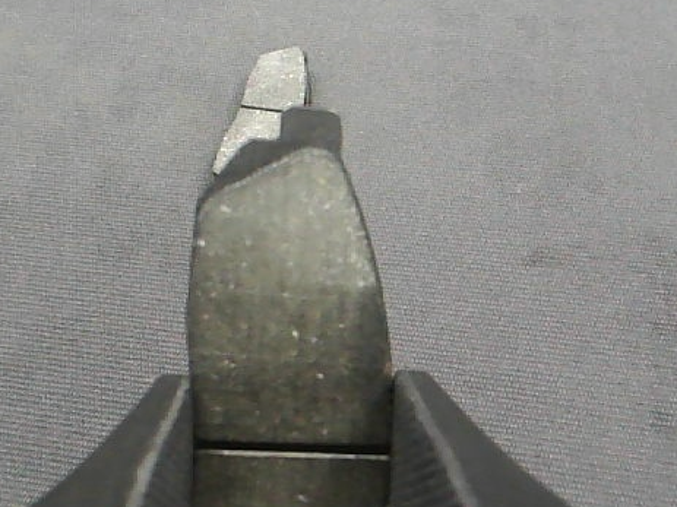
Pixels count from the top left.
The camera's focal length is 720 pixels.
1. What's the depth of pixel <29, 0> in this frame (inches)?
~17 in
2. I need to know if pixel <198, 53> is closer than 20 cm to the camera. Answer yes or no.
no
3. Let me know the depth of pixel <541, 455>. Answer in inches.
~11 in
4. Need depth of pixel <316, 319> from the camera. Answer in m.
~0.12 m
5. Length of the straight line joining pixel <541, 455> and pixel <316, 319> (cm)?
~20 cm
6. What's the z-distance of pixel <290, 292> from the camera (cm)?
~12 cm
